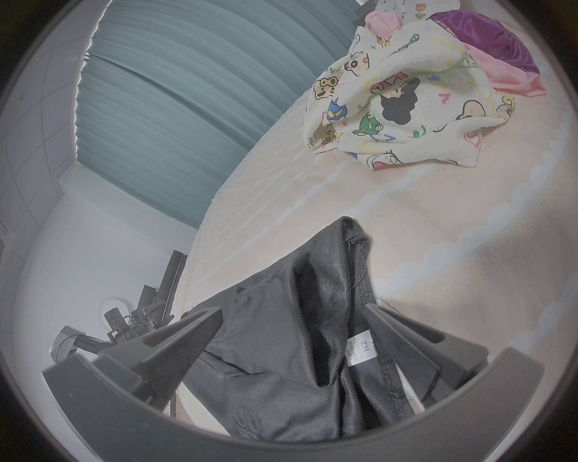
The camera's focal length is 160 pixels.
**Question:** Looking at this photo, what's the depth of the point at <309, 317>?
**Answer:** 12.9 cm

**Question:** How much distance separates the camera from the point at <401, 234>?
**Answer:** 10.5 cm

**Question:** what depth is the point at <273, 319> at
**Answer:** 15.6 cm

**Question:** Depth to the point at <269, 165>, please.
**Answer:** 46.1 cm

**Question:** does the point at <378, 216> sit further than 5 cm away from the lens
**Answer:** Yes

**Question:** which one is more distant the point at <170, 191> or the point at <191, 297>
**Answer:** The point at <170, 191>

